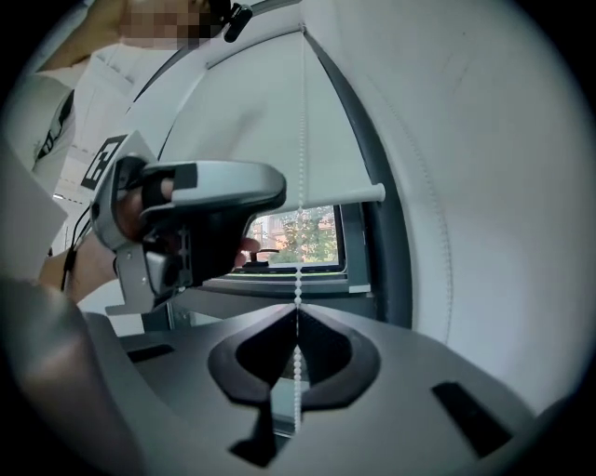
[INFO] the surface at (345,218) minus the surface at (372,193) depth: 4 cm
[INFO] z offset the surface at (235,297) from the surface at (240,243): 14 cm
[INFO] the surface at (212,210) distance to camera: 9 cm
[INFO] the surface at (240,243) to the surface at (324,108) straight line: 31 cm
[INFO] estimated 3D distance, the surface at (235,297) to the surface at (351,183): 30 cm
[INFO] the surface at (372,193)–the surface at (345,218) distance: 6 cm
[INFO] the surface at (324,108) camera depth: 23 cm
